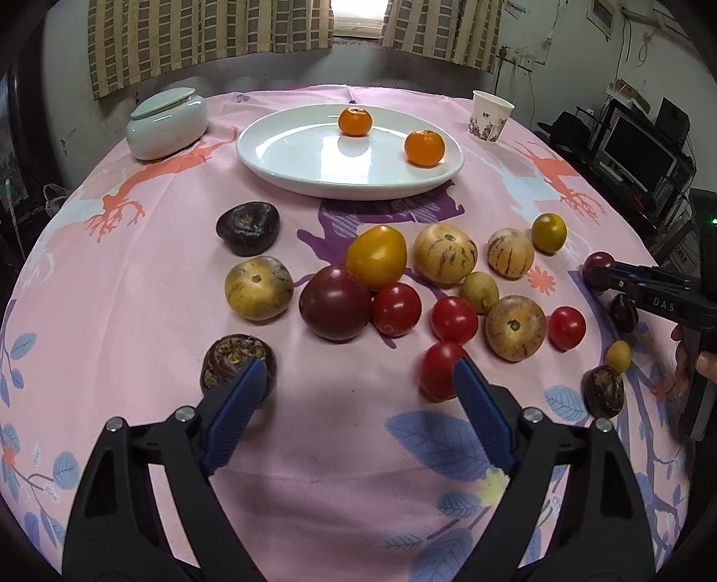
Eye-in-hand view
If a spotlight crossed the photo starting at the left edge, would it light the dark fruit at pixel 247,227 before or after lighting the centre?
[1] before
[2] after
[1] before

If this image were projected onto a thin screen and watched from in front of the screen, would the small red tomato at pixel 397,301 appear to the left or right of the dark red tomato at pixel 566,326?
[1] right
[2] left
[2] left

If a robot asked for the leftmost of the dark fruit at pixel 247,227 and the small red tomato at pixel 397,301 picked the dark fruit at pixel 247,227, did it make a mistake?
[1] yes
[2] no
[2] no

